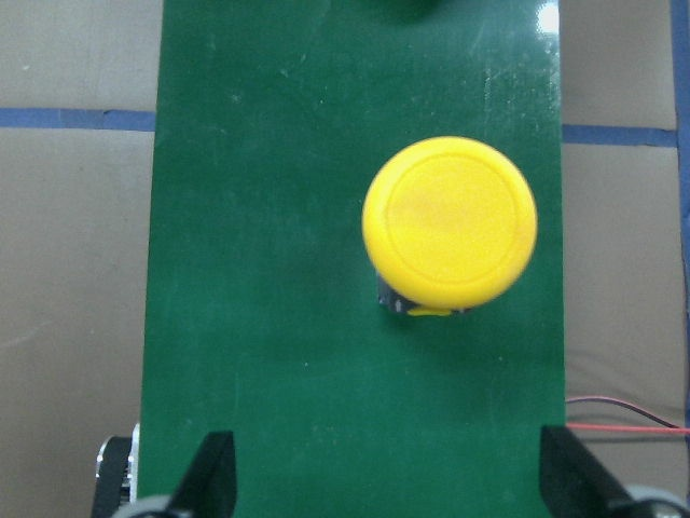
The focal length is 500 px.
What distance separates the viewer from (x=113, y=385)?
0.801ft

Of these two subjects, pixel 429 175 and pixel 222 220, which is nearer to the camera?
pixel 429 175

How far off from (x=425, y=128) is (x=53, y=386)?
21.2 cm

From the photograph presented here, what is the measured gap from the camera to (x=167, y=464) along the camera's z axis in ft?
0.565

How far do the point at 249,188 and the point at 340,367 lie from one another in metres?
0.071

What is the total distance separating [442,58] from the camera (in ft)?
0.604

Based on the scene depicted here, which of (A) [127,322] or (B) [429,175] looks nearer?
(B) [429,175]

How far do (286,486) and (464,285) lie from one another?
0.099 meters

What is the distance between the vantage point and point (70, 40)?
257 millimetres

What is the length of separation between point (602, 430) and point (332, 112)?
0.202 m

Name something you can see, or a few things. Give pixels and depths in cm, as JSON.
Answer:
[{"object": "yellow button", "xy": [449, 220], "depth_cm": 12.8}]

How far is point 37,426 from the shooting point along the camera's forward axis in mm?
242

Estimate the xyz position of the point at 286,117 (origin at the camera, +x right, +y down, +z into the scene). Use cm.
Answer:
(-2.2, -5.1, 18.1)

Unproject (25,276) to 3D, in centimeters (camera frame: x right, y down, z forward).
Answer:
(-15.9, 0.9, 24.7)

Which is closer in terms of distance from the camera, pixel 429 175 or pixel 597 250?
pixel 429 175

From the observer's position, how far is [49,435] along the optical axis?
0.242 metres

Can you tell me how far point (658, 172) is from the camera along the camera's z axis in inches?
10.20

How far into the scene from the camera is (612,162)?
259mm
